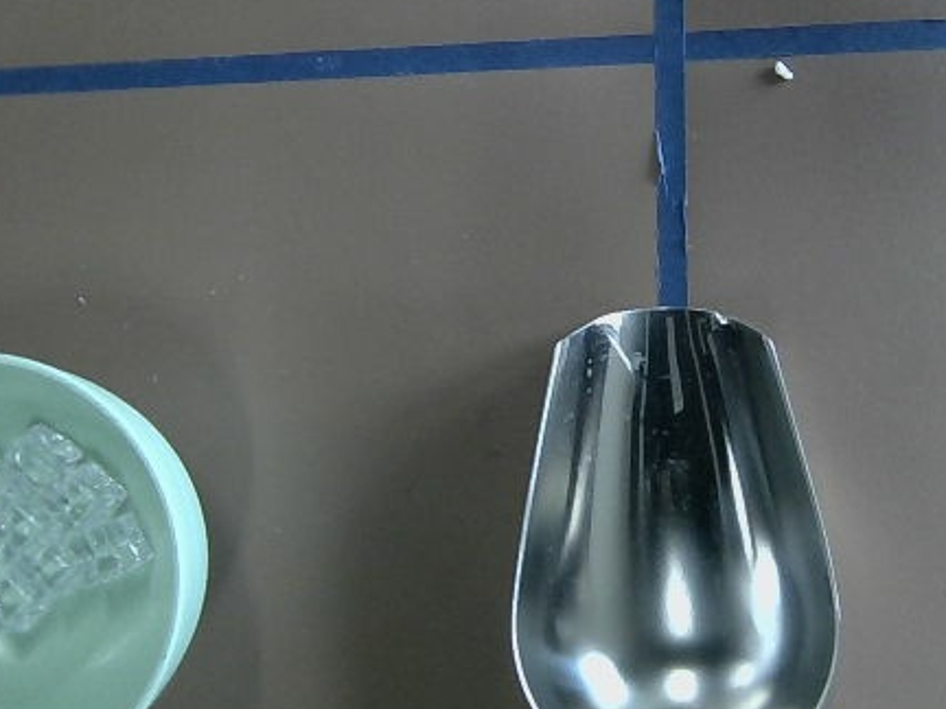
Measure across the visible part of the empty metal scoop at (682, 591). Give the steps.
Actual size ≈ 9.9 cm
Edges: (515, 591), (835, 591)
Apparent size = 835 − 515 = 320 px
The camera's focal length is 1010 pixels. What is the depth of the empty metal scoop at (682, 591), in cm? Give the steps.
Depth = focal length × actual size ÷ apparent size = 1010 × 9.9 ÷ 320 = 31.2 cm
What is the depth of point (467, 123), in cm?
35.6
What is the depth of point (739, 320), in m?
0.34
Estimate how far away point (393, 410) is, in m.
0.36
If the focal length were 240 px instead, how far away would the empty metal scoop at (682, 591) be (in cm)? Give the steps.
Depth = focal length × actual size ÷ apparent size = 240 × 9.9 ÷ 320 = 7.4 cm
